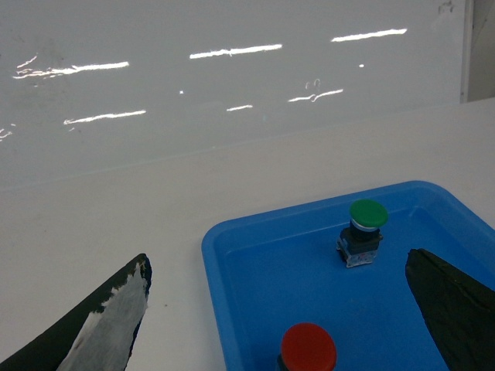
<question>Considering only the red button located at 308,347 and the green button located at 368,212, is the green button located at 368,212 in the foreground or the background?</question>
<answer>The background</answer>
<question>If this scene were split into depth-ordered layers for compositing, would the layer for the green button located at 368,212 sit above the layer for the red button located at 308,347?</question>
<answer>No</answer>
